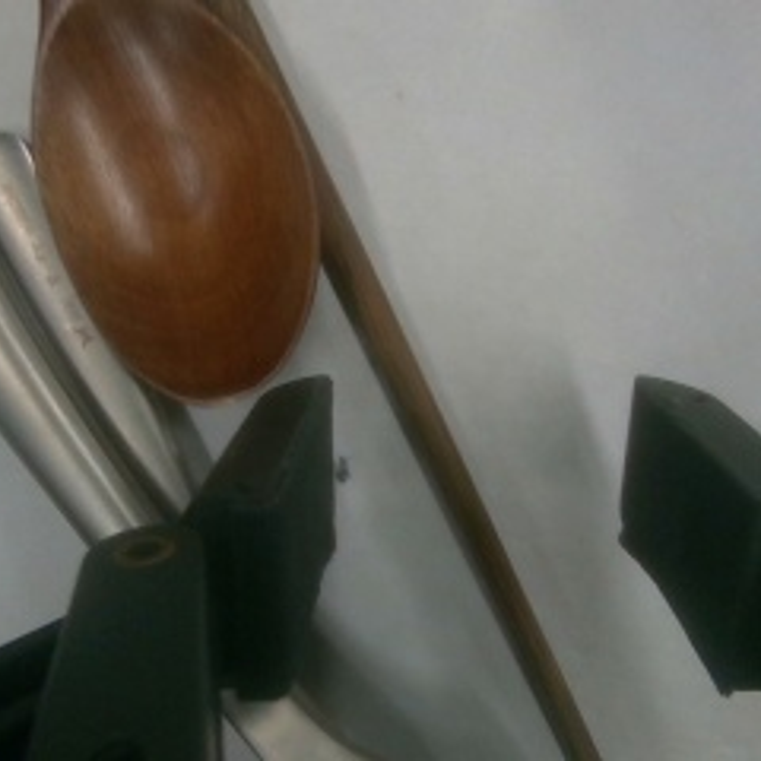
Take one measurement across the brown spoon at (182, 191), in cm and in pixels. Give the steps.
Physical span ~ 3.7 cm
Opposite edges: (48, 214), (305, 171)
Span in the image = sqrt((305 - 48)**2 + (214 - 171)**2) = 261 px
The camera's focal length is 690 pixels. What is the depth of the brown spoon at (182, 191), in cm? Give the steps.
Depth = focal length * physical span / span in the image = 690 * 3.7 / 261 = 9.8 cm
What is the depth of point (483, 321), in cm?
12.1
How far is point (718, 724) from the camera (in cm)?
12.6
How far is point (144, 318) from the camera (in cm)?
9.6
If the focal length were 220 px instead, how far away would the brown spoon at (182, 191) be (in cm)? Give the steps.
Depth = focal length * physical span / span in the image = 220 * 3.7 / 261 = 3.1 cm
